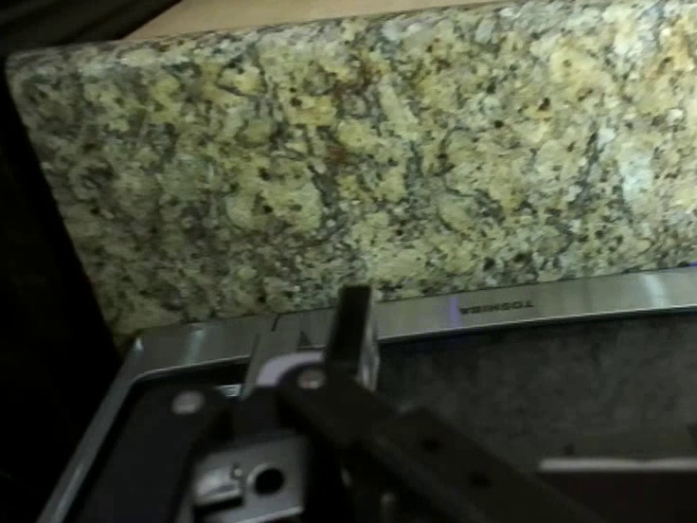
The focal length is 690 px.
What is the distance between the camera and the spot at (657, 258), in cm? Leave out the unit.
49.1
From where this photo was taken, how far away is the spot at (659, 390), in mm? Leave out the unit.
393
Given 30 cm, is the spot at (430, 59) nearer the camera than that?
no
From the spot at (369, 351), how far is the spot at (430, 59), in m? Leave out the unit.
0.330
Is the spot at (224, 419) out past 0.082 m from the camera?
yes
